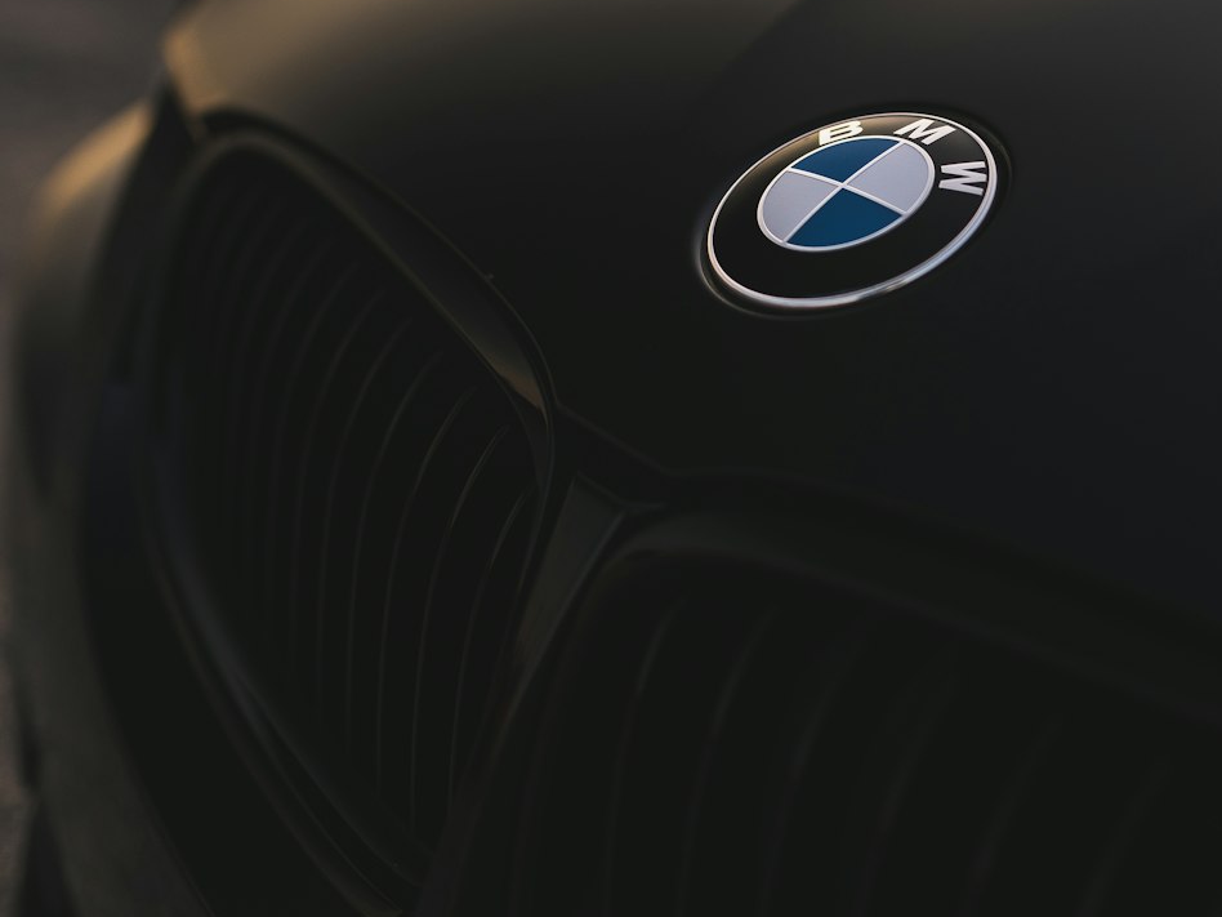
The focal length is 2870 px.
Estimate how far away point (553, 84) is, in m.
0.888
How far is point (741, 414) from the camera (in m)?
0.726
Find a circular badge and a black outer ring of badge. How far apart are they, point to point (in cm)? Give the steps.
Circular badge: pixel (853, 209), depth: about 76.8 cm
Black outer ring of badge: pixel (855, 262), depth: about 75.1 cm
Offset across the image: about 1.3 cm
Depth offset = 76.8 - 75.1 = 1.7 cm
Distance = sqrt(offset across the image^2 + depth offset^2) = sqrt(1.3^2 + 1.7^2) = 2.1 cm
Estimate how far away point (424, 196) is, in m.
0.861
